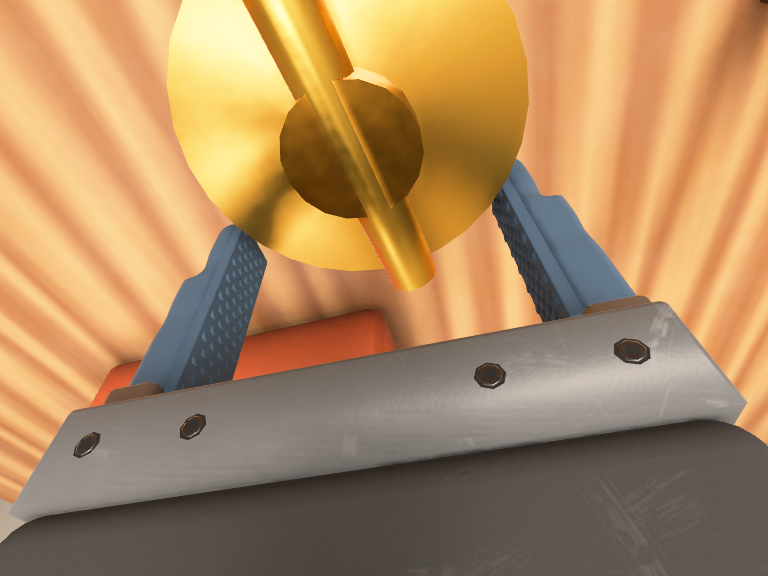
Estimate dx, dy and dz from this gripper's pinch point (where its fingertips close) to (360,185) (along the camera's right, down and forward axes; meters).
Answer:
(-0.001, 0.000, -0.045)

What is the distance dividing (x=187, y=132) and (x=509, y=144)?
8.9 cm

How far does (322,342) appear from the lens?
0.889 feet

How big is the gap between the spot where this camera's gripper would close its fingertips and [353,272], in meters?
0.115

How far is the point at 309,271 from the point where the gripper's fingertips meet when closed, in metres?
0.120

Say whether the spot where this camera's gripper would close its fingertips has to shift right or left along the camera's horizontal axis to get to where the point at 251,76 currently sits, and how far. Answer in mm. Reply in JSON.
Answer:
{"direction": "left", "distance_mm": 27}

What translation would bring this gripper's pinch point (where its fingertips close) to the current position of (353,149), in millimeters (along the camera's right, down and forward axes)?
(-2, -7, -52)

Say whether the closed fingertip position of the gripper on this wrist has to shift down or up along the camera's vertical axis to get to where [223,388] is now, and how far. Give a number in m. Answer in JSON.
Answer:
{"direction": "down", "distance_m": 0.045}

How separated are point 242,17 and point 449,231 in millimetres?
80

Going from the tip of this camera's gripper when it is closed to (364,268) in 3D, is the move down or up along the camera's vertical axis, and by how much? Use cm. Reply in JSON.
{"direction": "down", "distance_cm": 2.0}

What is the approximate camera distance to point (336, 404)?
6.6 cm

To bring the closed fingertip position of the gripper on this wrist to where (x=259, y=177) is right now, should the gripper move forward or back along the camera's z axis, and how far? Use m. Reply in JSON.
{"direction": "back", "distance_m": 0.035}

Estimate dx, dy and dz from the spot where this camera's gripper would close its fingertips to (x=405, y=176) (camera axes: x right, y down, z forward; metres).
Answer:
(0.011, -0.002, -0.046)

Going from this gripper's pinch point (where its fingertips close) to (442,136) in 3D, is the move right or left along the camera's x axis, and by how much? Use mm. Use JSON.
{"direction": "right", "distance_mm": 22}

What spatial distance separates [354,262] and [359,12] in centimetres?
7.3

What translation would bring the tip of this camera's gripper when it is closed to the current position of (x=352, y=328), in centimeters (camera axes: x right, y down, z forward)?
(-1.6, 5.4, 12.1)

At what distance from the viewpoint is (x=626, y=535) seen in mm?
43

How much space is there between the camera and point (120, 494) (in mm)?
63

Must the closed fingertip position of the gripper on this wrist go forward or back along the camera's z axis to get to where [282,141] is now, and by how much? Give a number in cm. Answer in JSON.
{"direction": "back", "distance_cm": 5.3}

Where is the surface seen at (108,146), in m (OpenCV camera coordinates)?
(-0.139, -0.071, 0.205)
